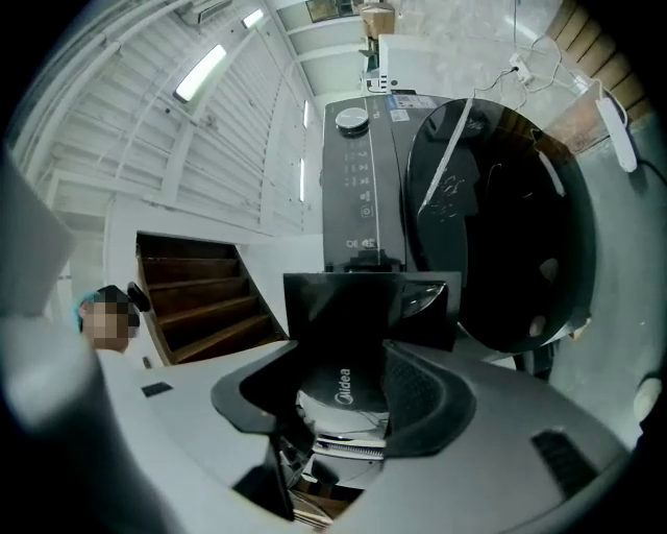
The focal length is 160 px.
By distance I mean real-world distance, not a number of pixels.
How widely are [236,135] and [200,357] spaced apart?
2892 mm

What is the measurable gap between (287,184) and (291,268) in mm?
2611

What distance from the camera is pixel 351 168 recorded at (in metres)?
0.243

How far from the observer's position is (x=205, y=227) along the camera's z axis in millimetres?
1336

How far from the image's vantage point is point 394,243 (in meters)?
0.233

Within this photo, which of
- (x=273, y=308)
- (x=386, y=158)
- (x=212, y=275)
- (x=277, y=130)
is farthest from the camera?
(x=277, y=130)

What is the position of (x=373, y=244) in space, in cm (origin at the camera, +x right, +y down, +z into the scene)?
(5.6, -3.3, 24.0)

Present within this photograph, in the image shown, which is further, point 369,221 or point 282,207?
point 282,207

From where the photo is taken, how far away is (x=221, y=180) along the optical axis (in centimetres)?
168.8

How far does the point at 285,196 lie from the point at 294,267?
2332 mm

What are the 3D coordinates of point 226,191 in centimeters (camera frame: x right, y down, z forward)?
(-152.7, -103.1, 180.2)

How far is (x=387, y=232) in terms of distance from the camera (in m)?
0.235

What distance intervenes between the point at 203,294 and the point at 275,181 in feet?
8.801

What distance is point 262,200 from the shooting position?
2591mm

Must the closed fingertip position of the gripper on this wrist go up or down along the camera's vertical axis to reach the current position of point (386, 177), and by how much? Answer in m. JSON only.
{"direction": "up", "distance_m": 0.196}

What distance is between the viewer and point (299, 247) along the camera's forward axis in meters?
1.886

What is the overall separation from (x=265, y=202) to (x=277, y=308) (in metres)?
1.985

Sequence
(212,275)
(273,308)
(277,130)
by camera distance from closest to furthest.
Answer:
(212,275) < (273,308) < (277,130)

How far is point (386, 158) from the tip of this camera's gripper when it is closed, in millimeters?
279

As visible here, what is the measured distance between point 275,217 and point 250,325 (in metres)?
2.322

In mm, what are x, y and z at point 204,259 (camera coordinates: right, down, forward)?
(-1378, -71, 1361)

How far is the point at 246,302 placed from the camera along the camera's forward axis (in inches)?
62.92

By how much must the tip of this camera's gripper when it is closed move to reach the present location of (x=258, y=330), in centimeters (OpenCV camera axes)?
(-85.3, 65.1, 145.6)

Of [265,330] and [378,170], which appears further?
[265,330]

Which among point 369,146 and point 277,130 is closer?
point 369,146

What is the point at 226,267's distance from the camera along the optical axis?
5.436ft

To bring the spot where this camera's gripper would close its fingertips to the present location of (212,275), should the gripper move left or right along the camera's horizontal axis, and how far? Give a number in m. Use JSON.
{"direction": "left", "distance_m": 1.348}
